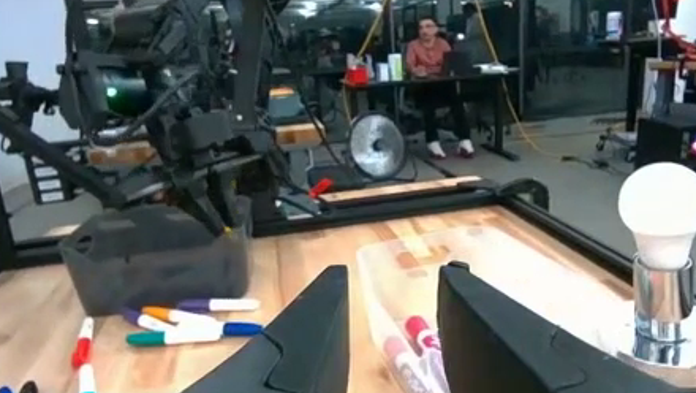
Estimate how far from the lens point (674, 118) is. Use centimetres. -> Around 320.1 centimetres.
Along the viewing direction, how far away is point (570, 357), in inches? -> Around 2.6 inches.
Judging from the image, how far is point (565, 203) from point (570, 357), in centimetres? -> Around 351.6 centimetres.
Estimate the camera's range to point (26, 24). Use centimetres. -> Around 349.6 centimetres.
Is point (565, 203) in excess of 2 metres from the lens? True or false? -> True.
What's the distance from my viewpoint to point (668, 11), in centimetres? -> Around 349.6 centimetres.
